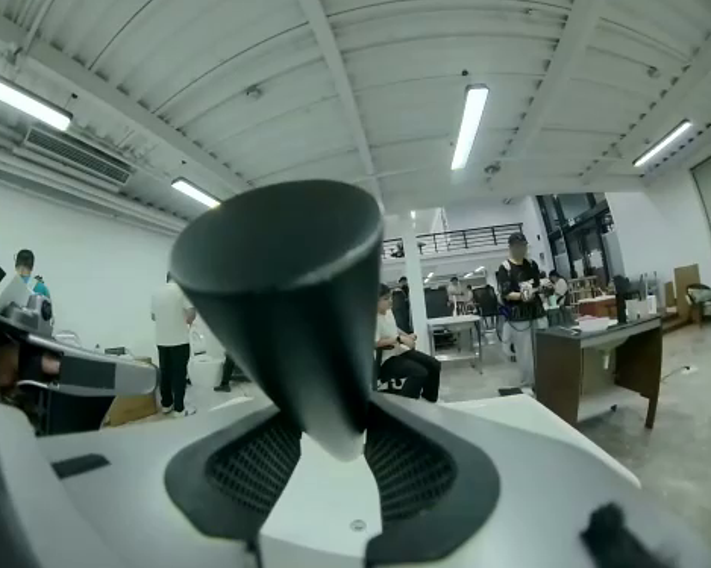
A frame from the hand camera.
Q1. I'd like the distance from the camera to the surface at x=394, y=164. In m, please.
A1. About 2.959 m

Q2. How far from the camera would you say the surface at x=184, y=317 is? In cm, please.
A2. About 204.4 cm

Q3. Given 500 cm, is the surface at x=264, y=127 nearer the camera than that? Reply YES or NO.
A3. YES

